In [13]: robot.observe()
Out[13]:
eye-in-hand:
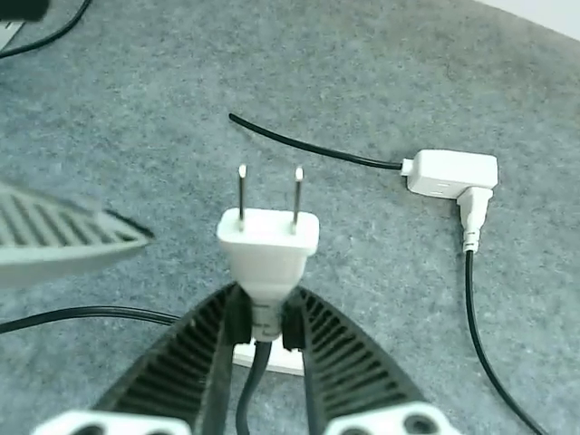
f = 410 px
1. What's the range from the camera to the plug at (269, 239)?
roughly 0.097 m
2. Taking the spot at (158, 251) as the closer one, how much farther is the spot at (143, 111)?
roughly 0.045 m
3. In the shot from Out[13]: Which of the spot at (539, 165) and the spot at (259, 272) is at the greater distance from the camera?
the spot at (539, 165)
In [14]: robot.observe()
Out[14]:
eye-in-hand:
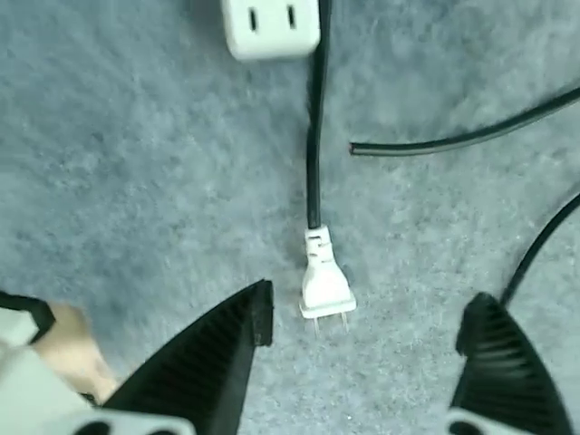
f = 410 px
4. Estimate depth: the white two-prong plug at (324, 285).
roughly 0.173 m
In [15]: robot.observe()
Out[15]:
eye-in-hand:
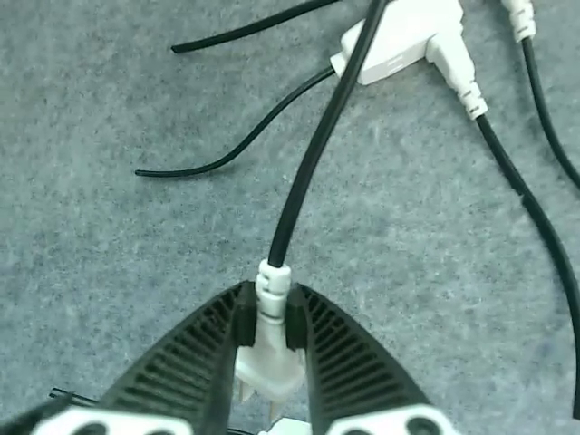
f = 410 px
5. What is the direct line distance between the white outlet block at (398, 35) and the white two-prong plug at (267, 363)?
roughly 0.136 m
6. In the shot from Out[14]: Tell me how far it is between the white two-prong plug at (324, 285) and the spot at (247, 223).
roughly 0.042 m
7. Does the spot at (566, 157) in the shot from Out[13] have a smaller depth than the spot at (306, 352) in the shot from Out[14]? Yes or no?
no
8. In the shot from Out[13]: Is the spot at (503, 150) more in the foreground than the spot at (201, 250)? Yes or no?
no
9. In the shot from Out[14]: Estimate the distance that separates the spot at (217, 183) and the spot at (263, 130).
roughly 0.027 m
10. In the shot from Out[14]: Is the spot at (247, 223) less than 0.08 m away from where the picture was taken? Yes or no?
no
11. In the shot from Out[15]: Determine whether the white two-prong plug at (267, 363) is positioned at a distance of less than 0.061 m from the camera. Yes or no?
no
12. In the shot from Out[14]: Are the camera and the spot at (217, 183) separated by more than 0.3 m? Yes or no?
no
